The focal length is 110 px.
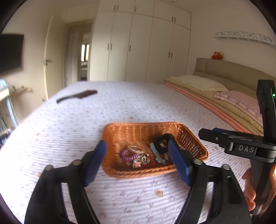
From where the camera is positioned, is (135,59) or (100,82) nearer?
(100,82)

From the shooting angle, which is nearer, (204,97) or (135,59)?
(204,97)

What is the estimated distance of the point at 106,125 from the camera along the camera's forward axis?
0.313m

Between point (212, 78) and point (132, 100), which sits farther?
point (212, 78)

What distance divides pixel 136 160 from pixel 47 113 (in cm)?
53.5

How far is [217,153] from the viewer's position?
1.043 feet

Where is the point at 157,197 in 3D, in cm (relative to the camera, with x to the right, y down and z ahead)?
(4.5, 19.1, 18.3)

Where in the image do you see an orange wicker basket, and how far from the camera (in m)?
(188, 138), 0.332 m

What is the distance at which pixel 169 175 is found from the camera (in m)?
0.247

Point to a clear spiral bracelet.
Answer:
[135,148]

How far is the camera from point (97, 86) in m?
1.019

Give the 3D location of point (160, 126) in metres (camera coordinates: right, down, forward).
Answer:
(0.082, 0.046, 0.371)

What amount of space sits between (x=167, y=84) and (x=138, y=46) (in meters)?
1.005

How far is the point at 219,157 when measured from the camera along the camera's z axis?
0.972ft

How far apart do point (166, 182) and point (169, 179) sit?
12mm

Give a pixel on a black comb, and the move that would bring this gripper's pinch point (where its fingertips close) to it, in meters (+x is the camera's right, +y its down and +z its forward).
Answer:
[77, 96], offset (-0.432, -0.158, 0.531)

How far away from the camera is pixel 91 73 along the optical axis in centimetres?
181.0

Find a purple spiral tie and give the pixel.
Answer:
(128, 155)

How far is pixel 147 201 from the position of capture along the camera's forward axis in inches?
6.83

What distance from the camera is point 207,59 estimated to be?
1295mm

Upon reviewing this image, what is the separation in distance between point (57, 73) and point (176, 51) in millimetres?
2794
